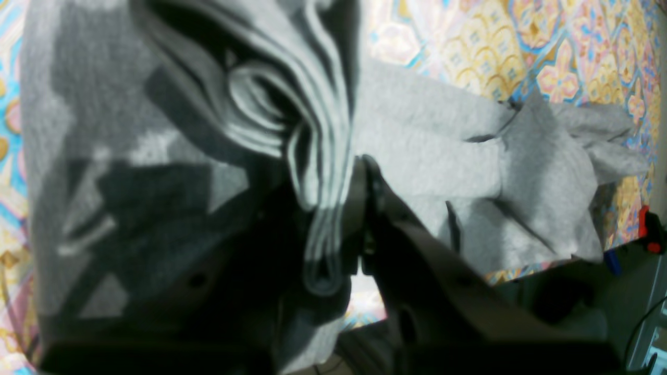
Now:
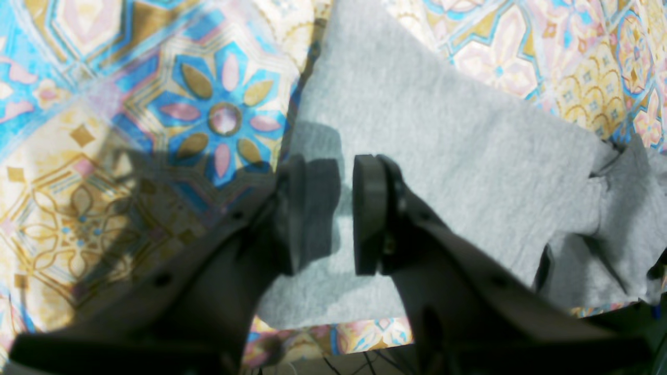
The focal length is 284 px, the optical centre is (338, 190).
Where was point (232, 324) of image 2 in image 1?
on the gripper
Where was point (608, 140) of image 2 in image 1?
[507, 101]
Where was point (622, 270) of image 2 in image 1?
[539, 229]
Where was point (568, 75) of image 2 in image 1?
[453, 37]
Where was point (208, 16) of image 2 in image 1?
out of view
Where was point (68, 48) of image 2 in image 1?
out of view
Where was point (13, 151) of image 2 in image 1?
out of view
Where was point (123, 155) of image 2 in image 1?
out of view
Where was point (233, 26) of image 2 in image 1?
out of view
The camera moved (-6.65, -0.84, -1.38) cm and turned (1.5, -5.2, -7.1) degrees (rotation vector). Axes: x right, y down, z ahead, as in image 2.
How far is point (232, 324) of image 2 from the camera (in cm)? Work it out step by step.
In image 1: it moves with the camera, so can't triangulate
Depth by eye: about 7.6 cm
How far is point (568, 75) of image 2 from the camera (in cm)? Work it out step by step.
In image 1: (453, 37)
Lens distortion: small
Without the rotation = (453, 37) rotated by (-1.5, 5.2, 7.1) degrees = (501, 57)
Shift in x = 501 - 568 = -67 px
Pixels from centre = 501 - 338 = 163 px
Depth = (focal length * move right - pixels from centre * move ahead) / shift = (284 * (-6.65) - 163 * (-1.38)) / (-67) = (-1888.6 - (-224.94)) / (-67) = -1663.66 / (-67) = 24.8 cm
